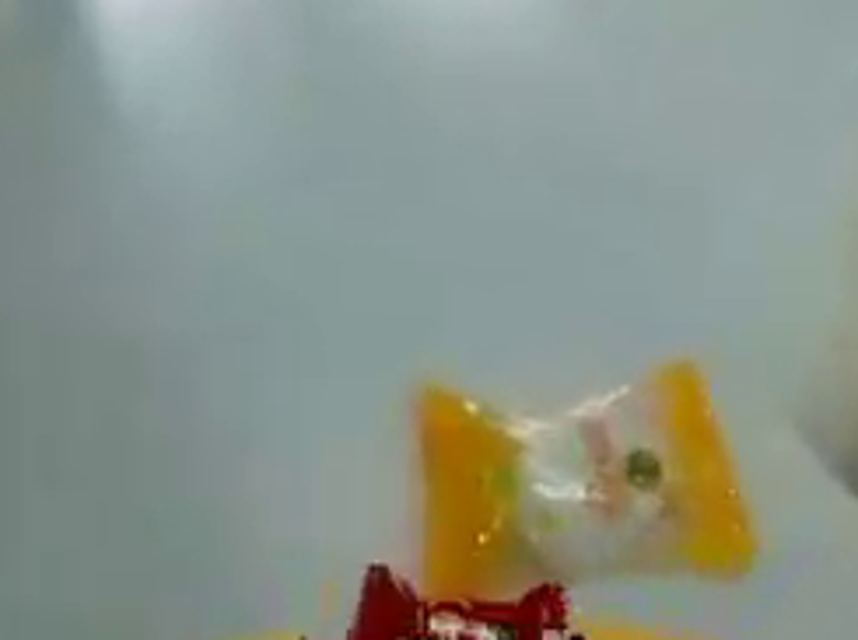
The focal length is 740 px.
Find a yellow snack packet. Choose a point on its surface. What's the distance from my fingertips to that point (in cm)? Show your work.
Where the fingertips would meet: pixel (505, 597), depth ≈ 12.8 cm
Yellow snack packet: pixel (614, 484), depth ≈ 15.2 cm
Ahead = object depth - fingertip depth = 15.2 - 12.8 = 2.4 cm
Right of the fingertips ≈ 2.5 cm
Down from the fingertips ≈ -1.5 cm
Total distance = sqrt(ahead^2 + right^2 + down^2) = sqrt(2.4^2 + 2.5^2 + (-1.5)^2) = 3.8 cm
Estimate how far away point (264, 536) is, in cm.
15.9
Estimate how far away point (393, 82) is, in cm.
28.7
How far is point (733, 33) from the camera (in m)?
0.329
